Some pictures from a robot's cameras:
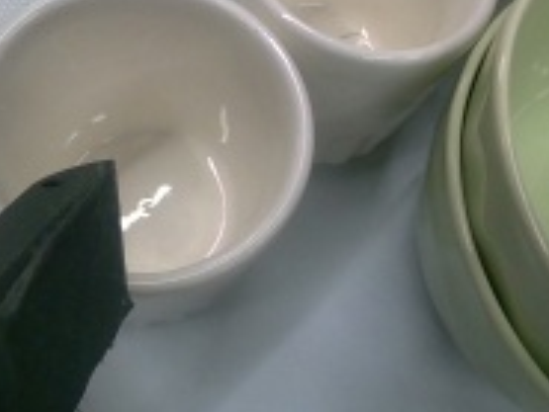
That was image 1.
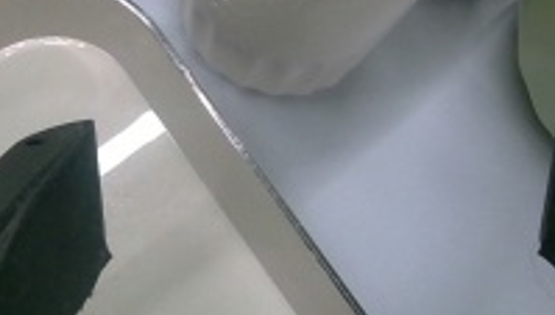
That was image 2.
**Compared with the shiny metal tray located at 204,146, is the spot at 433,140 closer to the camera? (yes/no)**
no

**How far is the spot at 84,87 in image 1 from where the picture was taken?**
14.8 cm, roughly.

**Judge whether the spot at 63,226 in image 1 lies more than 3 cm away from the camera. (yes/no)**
yes

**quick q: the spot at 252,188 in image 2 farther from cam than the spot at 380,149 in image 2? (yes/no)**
no

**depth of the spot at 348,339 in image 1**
That's 18.3 cm.

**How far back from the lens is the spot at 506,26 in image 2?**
Depth: 20.7 cm.

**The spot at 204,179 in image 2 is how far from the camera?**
That's 15.8 cm.

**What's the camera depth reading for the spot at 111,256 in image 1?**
Somewhere near 9.3 cm.

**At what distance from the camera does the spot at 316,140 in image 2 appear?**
Looks like 17.6 cm.

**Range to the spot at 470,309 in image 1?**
13.6 cm.

